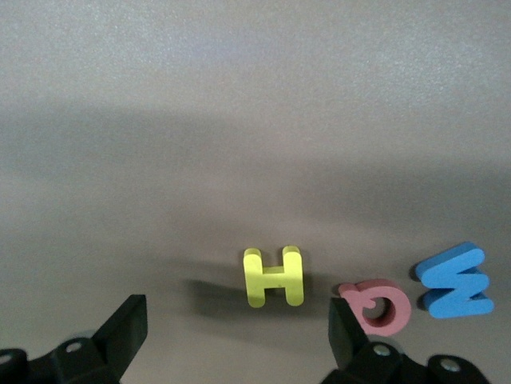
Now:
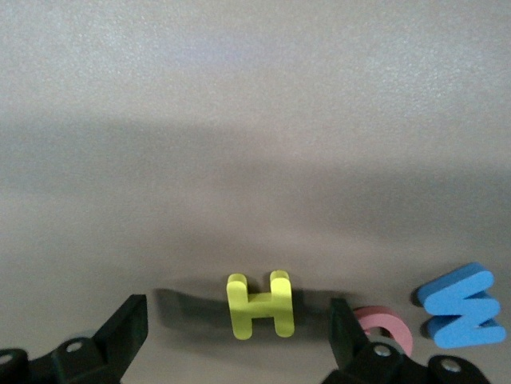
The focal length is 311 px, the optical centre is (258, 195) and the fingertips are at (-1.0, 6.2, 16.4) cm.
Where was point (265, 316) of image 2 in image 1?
[277, 286]
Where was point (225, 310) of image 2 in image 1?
[241, 281]
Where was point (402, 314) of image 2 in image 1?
[401, 286]
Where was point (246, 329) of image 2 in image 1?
[259, 298]
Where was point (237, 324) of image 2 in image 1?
[252, 294]
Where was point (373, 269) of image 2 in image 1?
[376, 246]
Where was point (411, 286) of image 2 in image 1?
[410, 262]
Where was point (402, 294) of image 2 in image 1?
[401, 269]
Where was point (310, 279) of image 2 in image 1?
[319, 254]
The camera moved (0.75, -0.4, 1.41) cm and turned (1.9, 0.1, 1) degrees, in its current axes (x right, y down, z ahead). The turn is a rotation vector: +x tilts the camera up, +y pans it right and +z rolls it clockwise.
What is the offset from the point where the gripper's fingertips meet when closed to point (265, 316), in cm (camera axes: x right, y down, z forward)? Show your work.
Same point in image 1: (277, 286)
Lens distortion: small
With the camera's turn undone = (277, 286) rotated by (-1.9, -0.1, -1) degrees = (278, 297)
Disparity in y = 297 − 316 = -19 px
Pixels from centre = 297 − 195 = 102 px
Depth = (focal length × move down − pixels from centre × move ahead) ÷ disparity = (311 × (-0.4) − 102 × 1.41) ÷ (-19) = (-124.4 − 143.82) ÷ (-19) = -268.22 ÷ (-19) = 14.1 cm
Right of the camera = (x − centre x) × depth ÷ focal length = (265 − 258) × 14.1 ÷ 311 = 0.3 cm
Down from the camera = (y − centre y) × depth ÷ focal length = (316 − 195) × 14.1 ÷ 311 = 5.5 cm
Offset = (right, down, depth) − fingertips = (0.3, 5.5, 14.1) − (-1.0, 6.2, 16.4) = (1.3, -0.7, -2.3) cm
Between the fingers? yes
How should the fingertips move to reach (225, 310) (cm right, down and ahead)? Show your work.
Same point in image 1: (241, 281)
Lens distortion: small
With the camera's turn undone = (241, 281) rotated by (-1.9, -0.1, -1) degrees = (242, 293)
Disparity in x = 242 − 225 = 17 px
Pixels from centre = 242 − 258 = -16 px
Depth = (focal length × move right − pixels from centre × move ahead) ÷ disparity = (311 × 0.75 − (-16) × 1.41) ÷ 17 = (233.25 − (-22.56)) ÷ 17 = 255.81 ÷ 17 = 15.0 cm
Right of the camera = (x − centre x) × depth ÷ focal length = (225 − 258) × 15.0 ÷ 311 = -1.6 cm
Down from the camera = (y − centre y) × depth ÷ focal length = (310 − 195) × 15.0 ÷ 311 = 5.5 cm
Offset = (right, down, depth) − fingertips = (-1.6, 5.5, 15.0) − (-1.0, 6.2, 16.4) = (-0.6, -0.7, -1.4) cm
Between the fingers? yes
